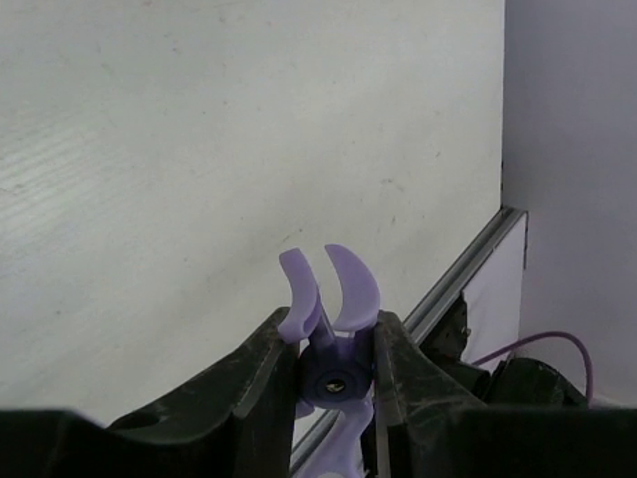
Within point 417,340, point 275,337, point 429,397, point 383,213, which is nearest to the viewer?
point 429,397

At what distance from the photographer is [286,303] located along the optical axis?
1.135 feet

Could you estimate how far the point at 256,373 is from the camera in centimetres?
9.7

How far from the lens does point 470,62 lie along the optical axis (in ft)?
1.594

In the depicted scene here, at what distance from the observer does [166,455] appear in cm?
4.8

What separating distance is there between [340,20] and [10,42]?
191 millimetres

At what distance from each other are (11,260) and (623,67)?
1.879 ft

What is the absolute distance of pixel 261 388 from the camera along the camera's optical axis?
9.1cm

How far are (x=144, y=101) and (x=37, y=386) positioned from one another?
0.414 ft

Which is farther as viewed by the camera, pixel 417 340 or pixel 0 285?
pixel 417 340

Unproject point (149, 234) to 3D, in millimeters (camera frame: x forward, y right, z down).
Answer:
(255, -77, -2)

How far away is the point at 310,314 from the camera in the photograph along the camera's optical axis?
0.441 feet

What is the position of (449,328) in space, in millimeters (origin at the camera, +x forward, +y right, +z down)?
(564, 139, 94)

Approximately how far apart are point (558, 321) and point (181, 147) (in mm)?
659

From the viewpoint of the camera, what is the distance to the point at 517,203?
27.36 inches

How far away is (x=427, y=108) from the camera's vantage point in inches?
17.35

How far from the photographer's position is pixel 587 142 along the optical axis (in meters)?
0.602

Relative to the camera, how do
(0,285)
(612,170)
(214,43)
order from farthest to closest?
1. (612,170)
2. (214,43)
3. (0,285)

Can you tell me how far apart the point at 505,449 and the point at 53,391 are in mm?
241

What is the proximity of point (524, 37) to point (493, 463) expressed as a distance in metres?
0.637

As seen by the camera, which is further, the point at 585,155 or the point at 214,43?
the point at 585,155

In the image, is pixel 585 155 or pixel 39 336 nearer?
pixel 39 336

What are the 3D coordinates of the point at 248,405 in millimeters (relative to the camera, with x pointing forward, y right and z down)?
(82, -11, 25)
